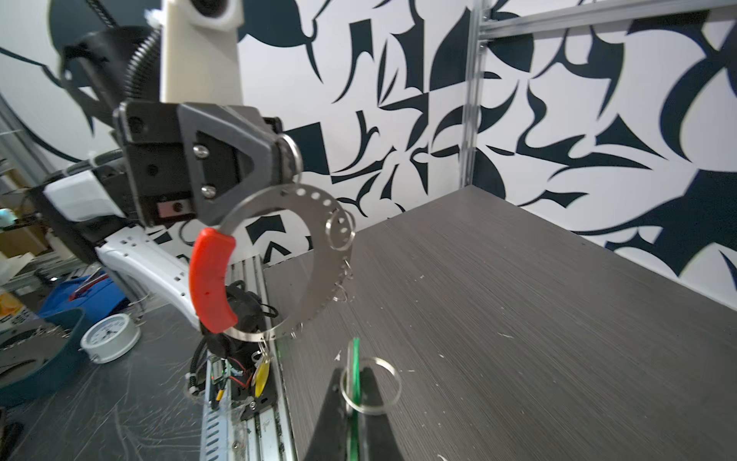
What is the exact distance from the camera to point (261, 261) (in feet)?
2.415

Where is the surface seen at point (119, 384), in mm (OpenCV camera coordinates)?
(-433, 266, 483)

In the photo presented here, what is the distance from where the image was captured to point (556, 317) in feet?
1.487

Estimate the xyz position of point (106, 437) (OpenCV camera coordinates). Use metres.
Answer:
(-0.392, 0.307, 0.413)

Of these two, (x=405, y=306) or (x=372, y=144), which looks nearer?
(x=405, y=306)

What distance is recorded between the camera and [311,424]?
1.268ft

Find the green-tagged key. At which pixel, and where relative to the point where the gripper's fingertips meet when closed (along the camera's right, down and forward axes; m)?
(353,371), offset (0.002, -0.006, -0.006)

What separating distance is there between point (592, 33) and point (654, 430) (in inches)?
24.54

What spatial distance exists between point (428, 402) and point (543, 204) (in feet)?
1.946

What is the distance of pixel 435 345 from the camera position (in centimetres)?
44.9

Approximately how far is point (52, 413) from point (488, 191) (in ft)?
3.756

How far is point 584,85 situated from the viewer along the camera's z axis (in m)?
0.537

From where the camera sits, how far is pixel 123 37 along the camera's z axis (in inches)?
7.38

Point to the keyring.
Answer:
(319, 208)

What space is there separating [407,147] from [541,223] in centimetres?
40.6

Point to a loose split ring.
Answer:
[394,373]

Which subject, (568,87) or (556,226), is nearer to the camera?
(568,87)

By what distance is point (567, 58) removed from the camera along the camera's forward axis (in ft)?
1.798

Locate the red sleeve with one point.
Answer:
(209, 279)

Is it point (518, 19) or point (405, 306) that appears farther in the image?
point (518, 19)

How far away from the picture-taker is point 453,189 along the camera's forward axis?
36.87 inches
